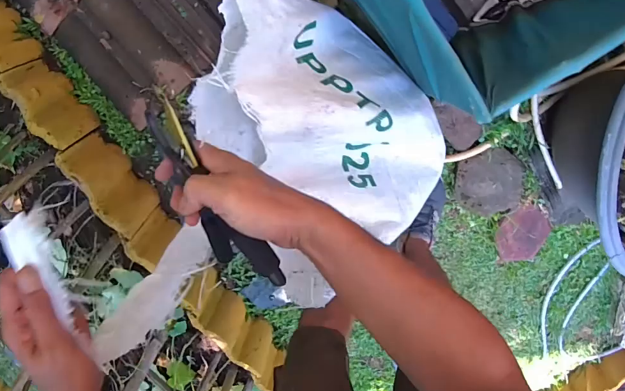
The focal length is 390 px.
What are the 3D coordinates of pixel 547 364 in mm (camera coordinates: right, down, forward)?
(1020, 698, 1349)

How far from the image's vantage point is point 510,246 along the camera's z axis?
3.521 ft

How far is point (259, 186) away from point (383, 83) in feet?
1.167

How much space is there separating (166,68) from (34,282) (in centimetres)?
81.5

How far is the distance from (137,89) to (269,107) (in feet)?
2.401

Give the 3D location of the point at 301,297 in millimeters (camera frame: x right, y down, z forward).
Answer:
(-14, 134, 508)

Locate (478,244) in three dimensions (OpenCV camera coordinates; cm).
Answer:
(51.5, 14.3, 113.4)

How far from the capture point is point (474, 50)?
582 millimetres

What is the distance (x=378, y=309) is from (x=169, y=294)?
0.774 ft

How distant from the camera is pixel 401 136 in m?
0.641

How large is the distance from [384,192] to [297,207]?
326 millimetres

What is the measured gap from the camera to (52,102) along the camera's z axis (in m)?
0.878

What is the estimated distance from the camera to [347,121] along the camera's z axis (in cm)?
49.8

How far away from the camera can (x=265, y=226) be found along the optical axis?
0.976 ft

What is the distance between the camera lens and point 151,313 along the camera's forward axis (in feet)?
1.158

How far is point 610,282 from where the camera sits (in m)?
1.144

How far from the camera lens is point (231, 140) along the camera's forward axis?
514 millimetres

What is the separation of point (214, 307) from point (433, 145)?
839 mm
